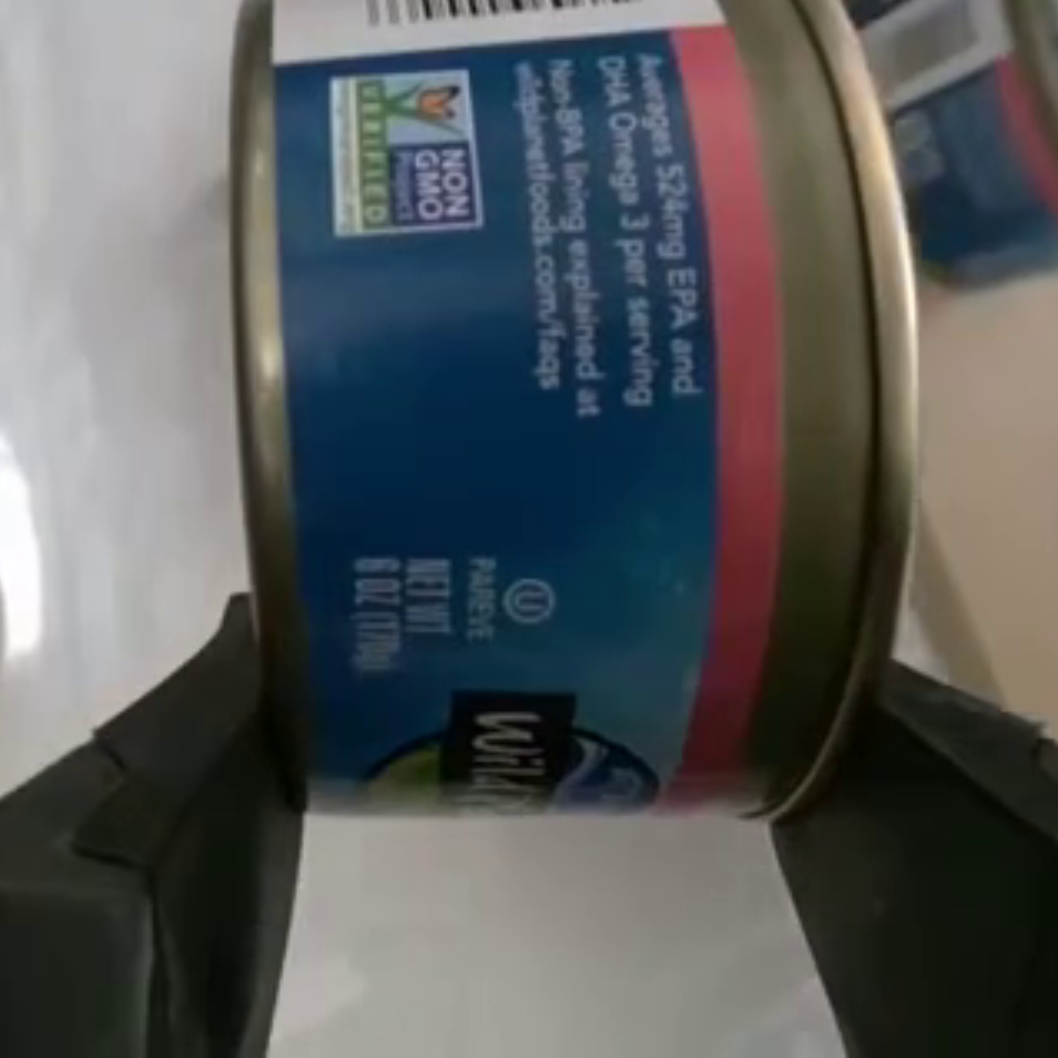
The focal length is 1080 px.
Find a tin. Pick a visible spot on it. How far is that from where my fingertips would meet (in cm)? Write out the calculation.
Where the fingertips would meet: pixel (525, 649), depth ≈ 10.9 cm
Tin: pixel (573, 254), depth ≈ 7.1 cm
Forward = object depth - fingertip depth = 7.1 - 10.9 = -3.8 cm
Right of the fingertips ≈ -0.1 cm
Down from the fingertips ≈ -3.2 cm
Straight-line distance = sqrt(forward^2 + right^2 + down^2) = sqrt((-3.8)^2 + (-0.1)^2 + (-3.2)^2) = 5.0 cm
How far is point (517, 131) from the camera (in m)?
0.07
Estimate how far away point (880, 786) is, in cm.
7.9
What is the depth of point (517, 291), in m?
0.07
